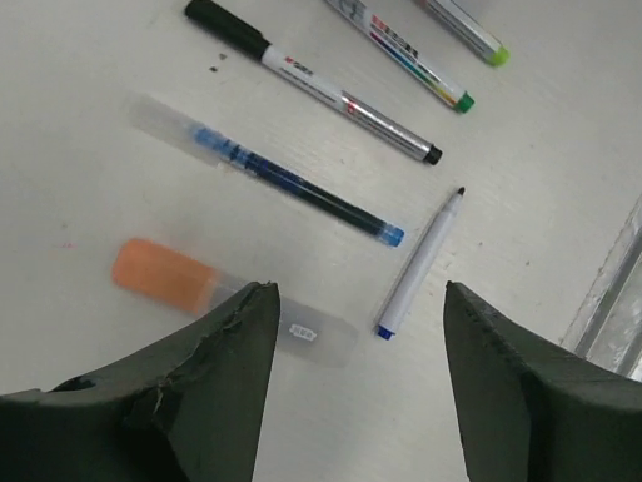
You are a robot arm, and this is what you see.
Operator: what's the forward distance to the white pen at column 406, row 289 from the fingertips along the gripper's pointing direction
Tell me briefly.
Robot: Close to 60 mm.
Operator: Which direction and how far sideways to align the fingertips with the white pen at column 406, row 289? Tell me briefly.
Robot: Something like 24 mm right.
Operator: how far left or right do the fingers have to go to be in line with the blue pen at column 155, row 118
Tell me briefly.
Robot: Looks like 98 mm left.
Operator: I'm aiming for the orange cap at column 148, row 268: left or right from here? Tell me briefly.
Robot: Left, I think.
